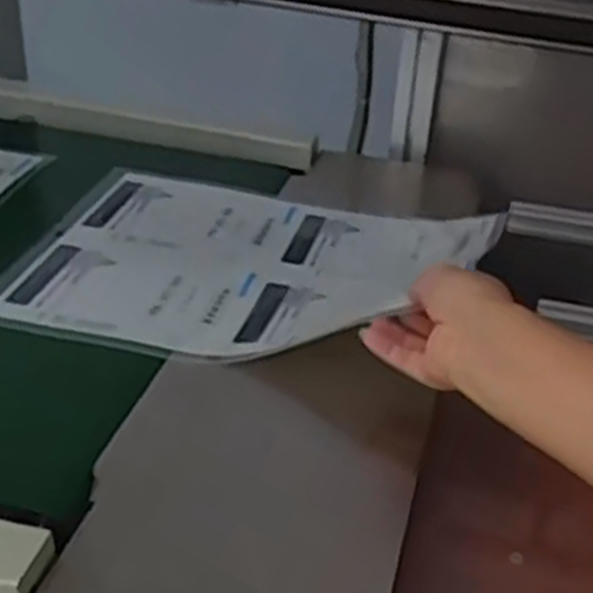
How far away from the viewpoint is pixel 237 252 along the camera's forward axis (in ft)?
2.686

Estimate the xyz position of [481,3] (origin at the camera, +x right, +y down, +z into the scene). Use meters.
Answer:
(0.184, -0.289, 0.917)

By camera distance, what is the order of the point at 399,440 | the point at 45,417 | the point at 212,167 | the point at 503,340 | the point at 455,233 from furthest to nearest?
the point at 45,417 > the point at 212,167 > the point at 455,233 > the point at 399,440 > the point at 503,340

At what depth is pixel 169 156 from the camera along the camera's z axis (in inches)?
41.30

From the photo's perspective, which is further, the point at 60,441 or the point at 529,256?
the point at 60,441

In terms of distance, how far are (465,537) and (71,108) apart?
652 mm

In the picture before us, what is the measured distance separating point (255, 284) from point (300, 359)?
0.396 ft

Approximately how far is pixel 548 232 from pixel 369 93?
37.6 cm

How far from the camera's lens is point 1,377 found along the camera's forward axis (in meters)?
1.441

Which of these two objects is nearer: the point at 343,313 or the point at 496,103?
the point at 343,313

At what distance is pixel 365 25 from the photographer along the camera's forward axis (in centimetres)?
96.7

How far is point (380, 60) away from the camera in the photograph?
1008 mm

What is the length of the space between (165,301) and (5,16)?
0.620 meters

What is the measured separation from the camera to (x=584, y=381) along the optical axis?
1.503ft

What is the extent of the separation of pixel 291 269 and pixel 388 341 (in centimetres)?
20.3

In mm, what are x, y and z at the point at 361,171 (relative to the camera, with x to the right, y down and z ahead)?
(73, -139, 1025)

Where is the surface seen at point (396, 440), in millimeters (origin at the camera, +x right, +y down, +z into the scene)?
(74, 106, 667)

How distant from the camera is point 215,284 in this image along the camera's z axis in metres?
0.763

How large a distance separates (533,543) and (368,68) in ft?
1.776

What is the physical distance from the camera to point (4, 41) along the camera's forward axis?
1.176m

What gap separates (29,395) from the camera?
1460 mm

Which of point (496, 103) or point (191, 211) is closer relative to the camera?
point (191, 211)

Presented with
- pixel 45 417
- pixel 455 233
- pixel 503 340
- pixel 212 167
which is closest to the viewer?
pixel 503 340
